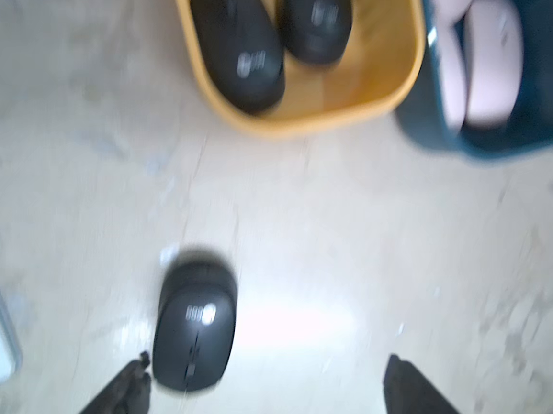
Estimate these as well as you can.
In the tool frame, the side black mouse at x=235, y=30's up/down displacement from the approach line is 83mm up.
The approach depth from the fingertips to the gripped black mouse at x=194, y=333 is about 100mm.
The side black mouse at x=235, y=30 has a depth from the camera of 225mm.
The left/right displacement of the gripped black mouse at x=194, y=333 relative to the tool tip is 58mm to the left.
